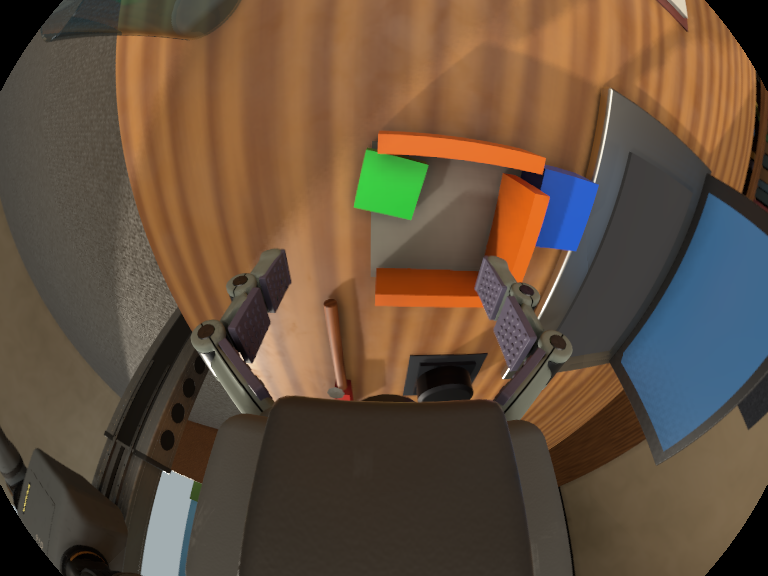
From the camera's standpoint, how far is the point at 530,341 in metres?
0.087

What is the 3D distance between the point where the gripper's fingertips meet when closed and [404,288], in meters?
0.074

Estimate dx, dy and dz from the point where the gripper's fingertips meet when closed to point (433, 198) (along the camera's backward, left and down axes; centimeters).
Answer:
(-5.4, -3.9, -5.9)

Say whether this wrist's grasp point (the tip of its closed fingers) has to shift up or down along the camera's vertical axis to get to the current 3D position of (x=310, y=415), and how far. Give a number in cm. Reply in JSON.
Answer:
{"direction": "down", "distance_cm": 2.6}

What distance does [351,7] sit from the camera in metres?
0.102

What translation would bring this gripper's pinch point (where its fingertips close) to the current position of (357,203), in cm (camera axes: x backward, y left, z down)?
(-4.2, 1.9, -5.0)

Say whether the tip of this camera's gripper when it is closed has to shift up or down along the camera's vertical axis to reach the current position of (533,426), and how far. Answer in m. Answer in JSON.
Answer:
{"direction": "down", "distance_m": 0.042}

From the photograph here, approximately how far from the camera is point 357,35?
0.117 meters

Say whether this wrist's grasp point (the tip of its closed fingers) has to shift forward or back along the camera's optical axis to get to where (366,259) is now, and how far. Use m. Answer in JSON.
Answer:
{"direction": "forward", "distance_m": 0.091}

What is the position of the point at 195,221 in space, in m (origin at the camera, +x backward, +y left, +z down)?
(-0.200, 0.183, -0.064)

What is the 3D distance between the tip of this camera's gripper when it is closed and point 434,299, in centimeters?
8.1

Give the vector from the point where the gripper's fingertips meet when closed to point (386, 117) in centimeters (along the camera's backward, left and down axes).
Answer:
(-1.7, -0.2, -10.9)

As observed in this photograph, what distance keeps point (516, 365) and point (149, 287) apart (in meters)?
1.919

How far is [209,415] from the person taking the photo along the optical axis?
240.8 cm

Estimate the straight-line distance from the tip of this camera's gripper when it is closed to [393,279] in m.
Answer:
0.081

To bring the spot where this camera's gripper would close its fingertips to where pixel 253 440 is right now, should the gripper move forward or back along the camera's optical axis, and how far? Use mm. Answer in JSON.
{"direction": "back", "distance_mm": 98}

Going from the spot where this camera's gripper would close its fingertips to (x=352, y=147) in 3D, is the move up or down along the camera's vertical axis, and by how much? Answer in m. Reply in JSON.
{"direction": "up", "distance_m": 0.092}

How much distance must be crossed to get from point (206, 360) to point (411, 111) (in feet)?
0.623

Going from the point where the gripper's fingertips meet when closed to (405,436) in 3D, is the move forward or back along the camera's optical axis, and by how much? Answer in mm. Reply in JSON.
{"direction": "back", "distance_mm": 113}

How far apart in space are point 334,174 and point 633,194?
28.1 centimetres
